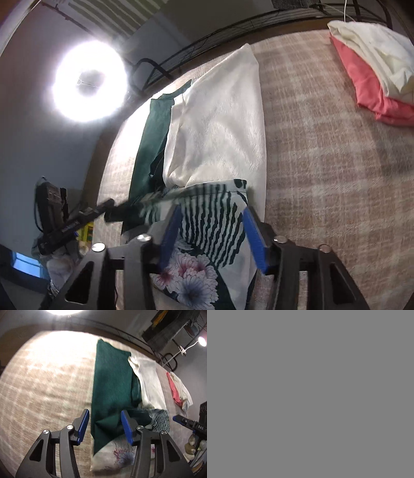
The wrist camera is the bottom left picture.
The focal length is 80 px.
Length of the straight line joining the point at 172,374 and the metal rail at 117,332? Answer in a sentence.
A straight line from the point at 172,374 to the metal rail at 117,332 would be 0.769m long.
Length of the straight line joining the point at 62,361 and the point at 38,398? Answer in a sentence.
A straight line from the point at 62,361 to the point at 38,398 would be 0.127m long.
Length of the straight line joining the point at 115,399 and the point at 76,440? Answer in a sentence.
A straight line from the point at 115,399 to the point at 76,440 would be 0.151m long.
